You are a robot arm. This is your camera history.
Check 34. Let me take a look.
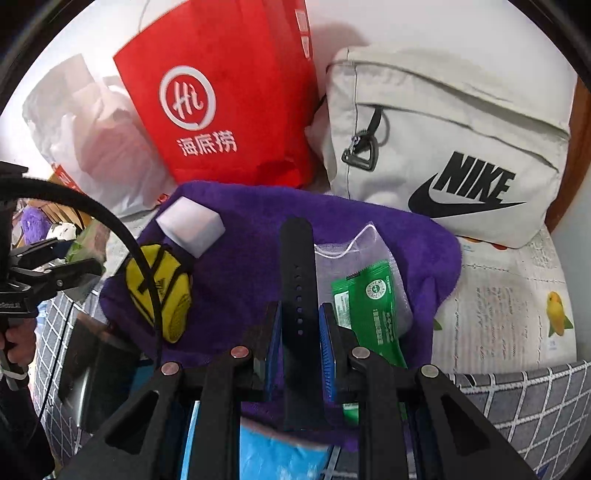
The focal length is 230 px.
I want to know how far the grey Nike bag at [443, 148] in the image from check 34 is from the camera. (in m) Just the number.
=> 0.160
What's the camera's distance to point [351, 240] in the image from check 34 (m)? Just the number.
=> 0.221
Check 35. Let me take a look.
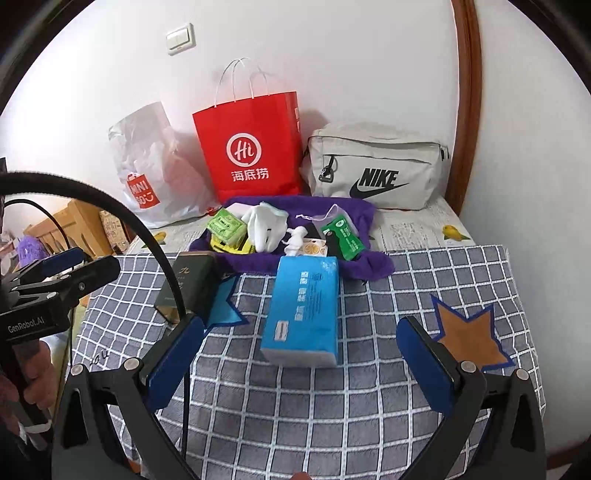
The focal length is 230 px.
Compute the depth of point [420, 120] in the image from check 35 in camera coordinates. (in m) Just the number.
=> 0.518
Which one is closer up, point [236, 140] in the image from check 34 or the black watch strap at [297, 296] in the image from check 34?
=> black watch strap at [297, 296] in the image from check 34
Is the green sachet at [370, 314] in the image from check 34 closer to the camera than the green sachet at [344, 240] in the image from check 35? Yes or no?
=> Yes.
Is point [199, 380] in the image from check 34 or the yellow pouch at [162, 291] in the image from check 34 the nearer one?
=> point [199, 380] in the image from check 34
